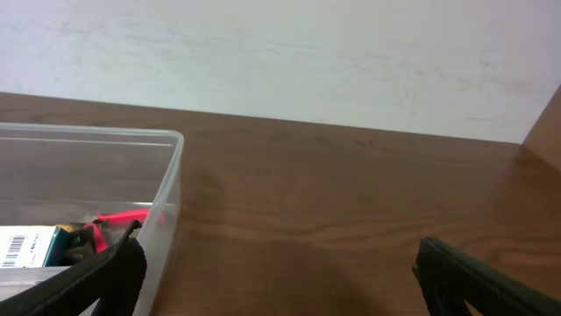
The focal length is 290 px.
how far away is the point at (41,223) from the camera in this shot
12.2in.
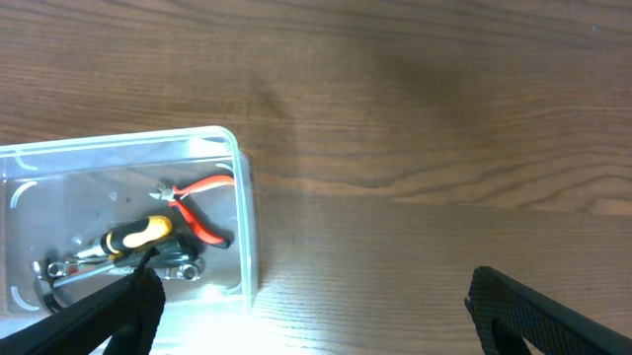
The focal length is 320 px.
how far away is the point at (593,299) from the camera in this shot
13.6in.
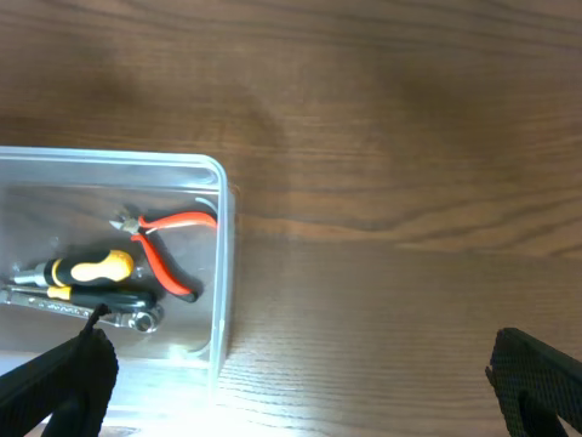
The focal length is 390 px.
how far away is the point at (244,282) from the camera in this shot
14.4in.
